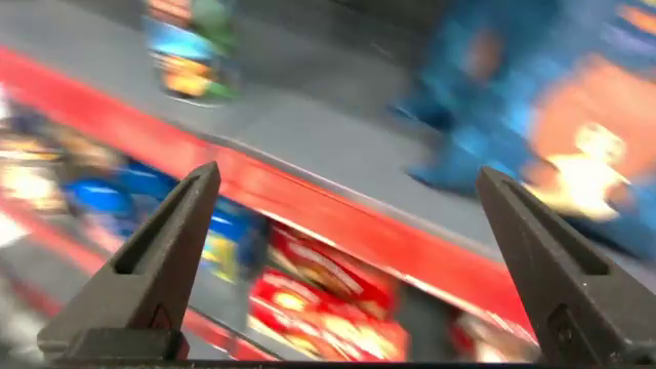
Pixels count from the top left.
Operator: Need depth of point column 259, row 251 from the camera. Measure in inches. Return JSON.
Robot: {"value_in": 26.5}
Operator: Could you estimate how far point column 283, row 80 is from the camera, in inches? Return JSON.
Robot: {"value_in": 15.8}
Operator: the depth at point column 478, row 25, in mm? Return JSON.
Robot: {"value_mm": 315}
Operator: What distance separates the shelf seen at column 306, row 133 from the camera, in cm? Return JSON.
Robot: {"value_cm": 33.0}
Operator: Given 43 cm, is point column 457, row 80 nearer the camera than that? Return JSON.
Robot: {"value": true}
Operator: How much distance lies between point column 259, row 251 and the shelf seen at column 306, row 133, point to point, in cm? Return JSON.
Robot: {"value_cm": 40.7}
